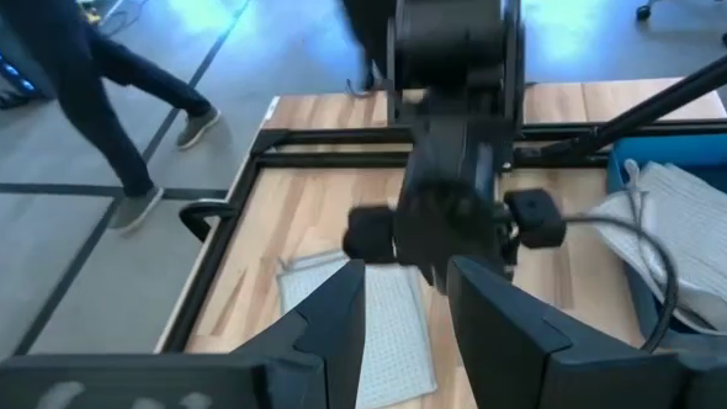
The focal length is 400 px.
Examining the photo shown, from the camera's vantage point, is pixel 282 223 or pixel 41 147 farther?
pixel 41 147

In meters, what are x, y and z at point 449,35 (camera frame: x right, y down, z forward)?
(0.050, -0.099, 0.231)

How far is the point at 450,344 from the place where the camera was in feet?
1.54

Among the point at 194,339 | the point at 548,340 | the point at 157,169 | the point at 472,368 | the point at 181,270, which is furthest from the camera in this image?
the point at 157,169

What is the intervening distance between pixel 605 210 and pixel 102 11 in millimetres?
4326

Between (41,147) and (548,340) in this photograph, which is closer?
(548,340)

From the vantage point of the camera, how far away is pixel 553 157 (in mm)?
573

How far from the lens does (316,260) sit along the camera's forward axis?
0.57m

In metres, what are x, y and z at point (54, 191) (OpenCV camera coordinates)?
(-1.736, -0.073, 2.239)

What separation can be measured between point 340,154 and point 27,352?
1784 millimetres

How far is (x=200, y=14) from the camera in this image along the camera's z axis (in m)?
3.21

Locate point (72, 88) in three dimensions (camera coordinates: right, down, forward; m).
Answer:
(-1.117, -0.446, 1.527)

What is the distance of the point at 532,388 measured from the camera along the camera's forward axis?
0.202 feet

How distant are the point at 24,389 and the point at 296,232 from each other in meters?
0.58

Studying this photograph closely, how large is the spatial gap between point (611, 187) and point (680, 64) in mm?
1748

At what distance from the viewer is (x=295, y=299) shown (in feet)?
1.79

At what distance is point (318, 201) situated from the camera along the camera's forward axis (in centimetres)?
64.5

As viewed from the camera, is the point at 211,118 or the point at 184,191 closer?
the point at 184,191

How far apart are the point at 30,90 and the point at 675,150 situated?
366.4 cm

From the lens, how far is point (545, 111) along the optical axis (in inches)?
25.66

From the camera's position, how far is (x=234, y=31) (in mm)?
2917

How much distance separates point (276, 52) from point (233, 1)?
1001 millimetres

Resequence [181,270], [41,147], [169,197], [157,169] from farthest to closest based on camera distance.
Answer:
[41,147], [157,169], [169,197], [181,270]
